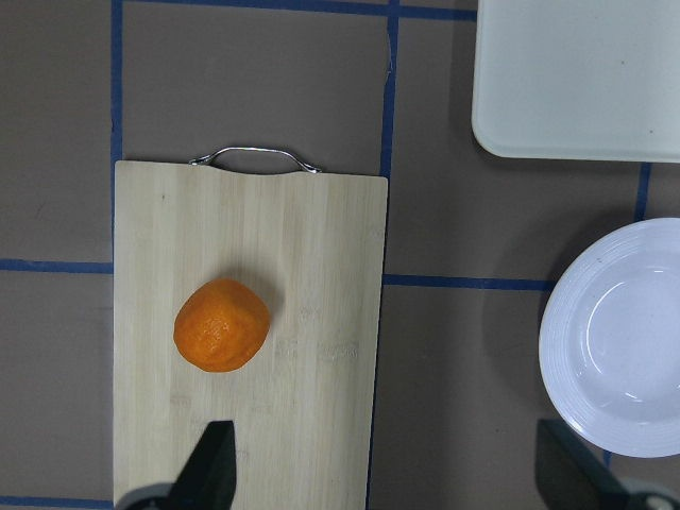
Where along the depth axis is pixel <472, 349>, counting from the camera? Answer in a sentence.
The z-distance from the camera to pixel <472, 349> is 47.6 cm.
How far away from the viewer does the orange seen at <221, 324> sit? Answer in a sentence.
Looking through the camera, the orange seen at <221, 324> is about 38.8 cm away.
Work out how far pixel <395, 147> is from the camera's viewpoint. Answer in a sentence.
In this image, the depth of pixel <395, 147> is roughly 45.1 cm.
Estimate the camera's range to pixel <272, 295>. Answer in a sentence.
In camera coordinates, pixel <272, 295> has a depth of 45.8 cm.
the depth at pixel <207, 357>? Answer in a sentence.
The photo places pixel <207, 357> at a depth of 39.3 cm.
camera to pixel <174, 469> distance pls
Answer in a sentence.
From the viewpoint of this photo, pixel <174, 469> is 47.6 cm away.
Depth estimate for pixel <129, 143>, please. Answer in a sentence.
Pixel <129, 143> has a depth from the camera of 44.5 cm.
